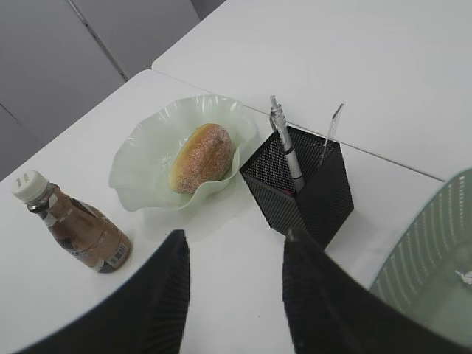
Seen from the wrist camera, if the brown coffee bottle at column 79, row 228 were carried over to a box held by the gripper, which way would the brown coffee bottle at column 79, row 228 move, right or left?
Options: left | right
right
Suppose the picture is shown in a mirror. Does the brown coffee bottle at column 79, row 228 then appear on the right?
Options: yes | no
yes
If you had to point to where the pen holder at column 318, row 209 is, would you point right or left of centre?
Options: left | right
right
